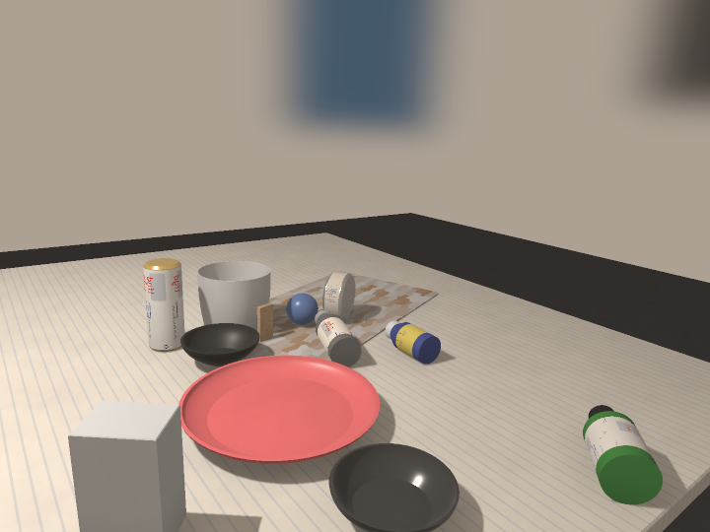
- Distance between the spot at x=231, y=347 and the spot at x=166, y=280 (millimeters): 138 millimetres
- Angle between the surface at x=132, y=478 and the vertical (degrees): 0°
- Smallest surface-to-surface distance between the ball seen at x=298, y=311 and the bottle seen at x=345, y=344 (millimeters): 14 millimetres
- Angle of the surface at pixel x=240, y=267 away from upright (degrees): 1°
